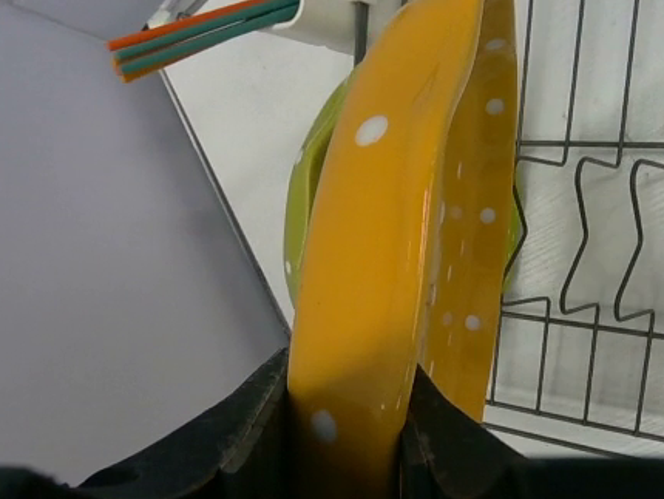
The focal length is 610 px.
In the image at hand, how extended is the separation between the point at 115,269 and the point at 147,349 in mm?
63

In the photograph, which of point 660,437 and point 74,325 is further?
point 74,325

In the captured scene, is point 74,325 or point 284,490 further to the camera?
point 74,325

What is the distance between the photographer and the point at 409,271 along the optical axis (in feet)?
0.335

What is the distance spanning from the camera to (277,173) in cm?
49.8

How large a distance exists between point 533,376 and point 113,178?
349 millimetres

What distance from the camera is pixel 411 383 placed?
10.4cm

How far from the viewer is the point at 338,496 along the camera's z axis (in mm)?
105

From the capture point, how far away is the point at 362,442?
102 millimetres

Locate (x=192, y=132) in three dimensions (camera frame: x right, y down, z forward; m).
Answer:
(-0.122, -0.103, 0.548)

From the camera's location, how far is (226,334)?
0.496 m

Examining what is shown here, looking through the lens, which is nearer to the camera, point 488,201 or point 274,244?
point 488,201

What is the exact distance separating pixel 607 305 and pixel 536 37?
6.82 inches

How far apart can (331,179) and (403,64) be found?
2.7cm

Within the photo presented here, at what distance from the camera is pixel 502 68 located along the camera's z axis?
8.13 inches

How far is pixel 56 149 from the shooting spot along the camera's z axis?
458 mm

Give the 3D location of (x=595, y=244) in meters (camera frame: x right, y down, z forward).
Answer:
(0.165, -0.003, 0.369)

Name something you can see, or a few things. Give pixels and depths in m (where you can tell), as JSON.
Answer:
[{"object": "rack", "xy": [652, 223], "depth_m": 0.352}, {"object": "yellow-green plate", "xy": [312, 181]}]
